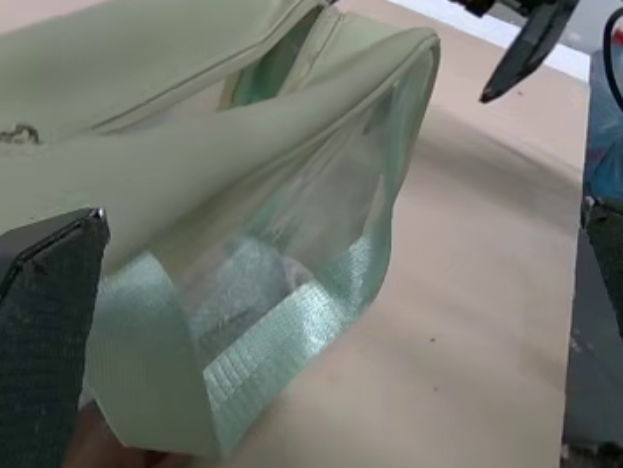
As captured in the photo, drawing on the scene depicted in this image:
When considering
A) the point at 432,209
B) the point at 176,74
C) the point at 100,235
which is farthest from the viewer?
the point at 432,209

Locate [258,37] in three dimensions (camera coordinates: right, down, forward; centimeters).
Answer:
(-1.8, -6.8, 23.4)

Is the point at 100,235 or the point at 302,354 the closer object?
the point at 100,235

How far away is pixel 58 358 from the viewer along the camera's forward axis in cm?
8.3

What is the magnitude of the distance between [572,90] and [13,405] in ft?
2.091

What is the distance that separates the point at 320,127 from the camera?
198 millimetres

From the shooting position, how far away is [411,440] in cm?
28.7

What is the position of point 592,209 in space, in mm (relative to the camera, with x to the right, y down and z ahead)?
(42, -4, 106)

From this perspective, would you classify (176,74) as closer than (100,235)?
No

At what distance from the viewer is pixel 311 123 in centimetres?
19.4

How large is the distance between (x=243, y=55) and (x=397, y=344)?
16.0cm

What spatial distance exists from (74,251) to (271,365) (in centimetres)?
14.4

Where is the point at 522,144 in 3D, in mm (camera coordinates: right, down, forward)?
(156, -67, 515)

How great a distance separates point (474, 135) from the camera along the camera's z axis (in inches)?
19.90

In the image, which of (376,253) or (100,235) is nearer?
(100,235)

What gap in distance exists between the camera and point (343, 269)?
0.244m

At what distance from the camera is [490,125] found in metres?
0.527

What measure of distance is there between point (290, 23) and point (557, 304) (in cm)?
22.6

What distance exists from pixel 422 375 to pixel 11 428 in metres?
0.262

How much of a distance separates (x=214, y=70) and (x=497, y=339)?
7.95 inches

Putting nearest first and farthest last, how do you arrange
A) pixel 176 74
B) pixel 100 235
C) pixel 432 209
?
pixel 100 235 < pixel 176 74 < pixel 432 209

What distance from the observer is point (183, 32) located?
0.228 meters

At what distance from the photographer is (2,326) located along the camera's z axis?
0.221ft
